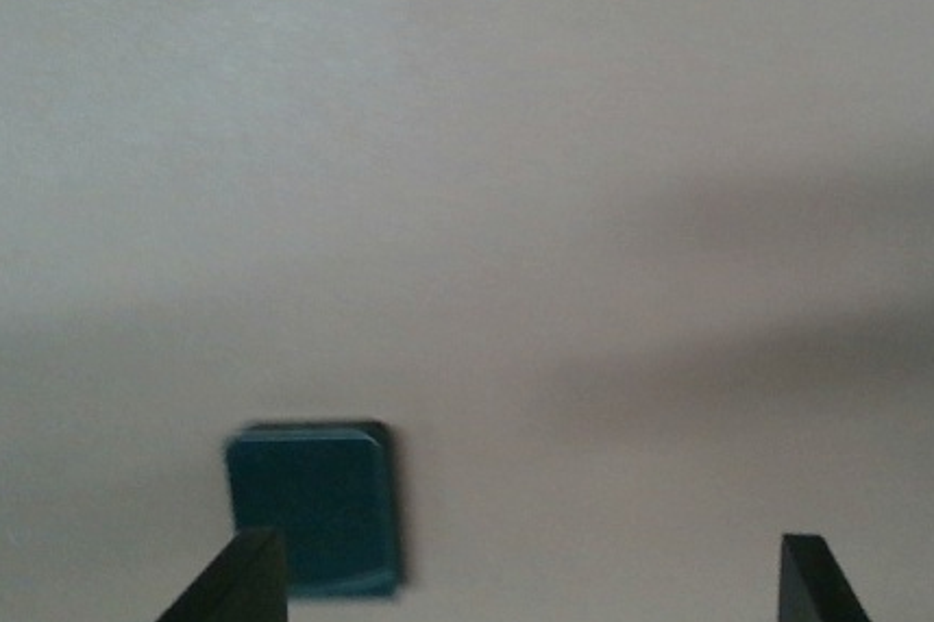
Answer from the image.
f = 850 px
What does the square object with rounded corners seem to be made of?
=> Smooth plastic or metal
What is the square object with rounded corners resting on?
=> The square object is on a plain, flat surface.
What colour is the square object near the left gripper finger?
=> The square object is dark teal.
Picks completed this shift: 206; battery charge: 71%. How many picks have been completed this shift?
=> 206 picks
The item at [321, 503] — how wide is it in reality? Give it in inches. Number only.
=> 3.0
